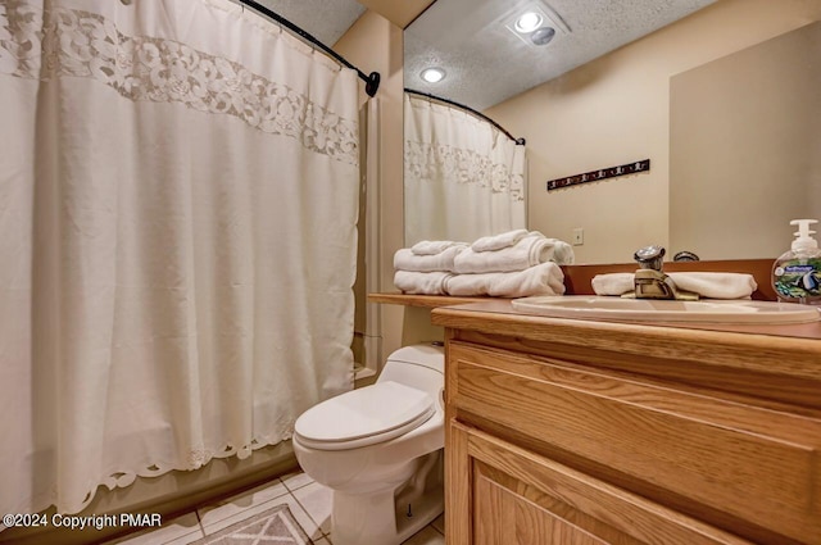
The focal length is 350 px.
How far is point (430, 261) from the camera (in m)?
1.339
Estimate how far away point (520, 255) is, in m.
1.083
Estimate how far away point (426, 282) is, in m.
1.343
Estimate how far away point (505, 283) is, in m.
1.030
